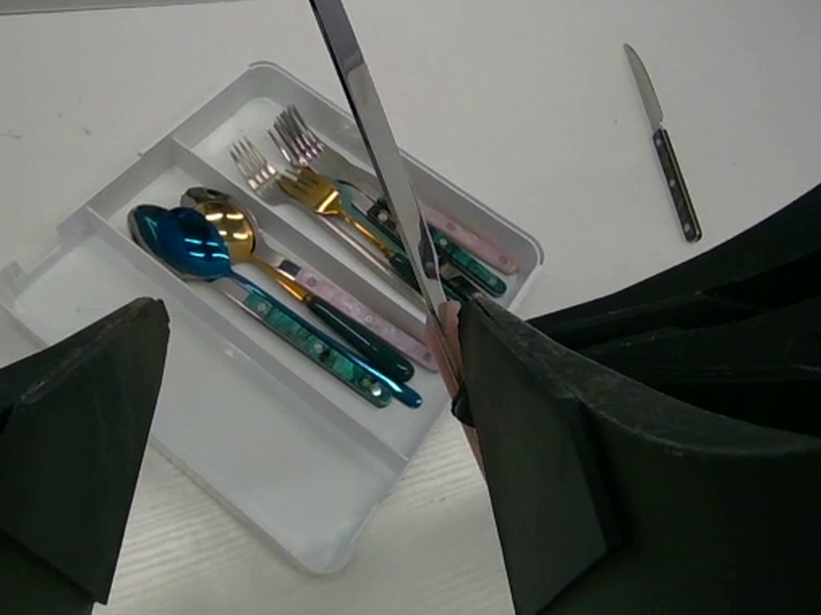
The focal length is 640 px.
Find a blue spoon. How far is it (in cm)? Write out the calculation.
Pixel: (177, 235)
Edges: (136, 207), (421, 403)
Apparent size = √((421 - 136)² + (403 - 207)²) = 346 px
Actual size ≈ 22.7 cm
Distance from the camera = focal length × actual size / apparent size = 640 × 22.7 / 346 = 42.0 cm
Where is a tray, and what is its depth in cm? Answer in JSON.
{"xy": [259, 428], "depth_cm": 38.8}
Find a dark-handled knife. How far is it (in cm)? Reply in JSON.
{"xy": [659, 138], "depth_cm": 57.7}
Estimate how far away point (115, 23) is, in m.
0.548
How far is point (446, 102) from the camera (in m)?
0.563
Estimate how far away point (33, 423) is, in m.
0.086
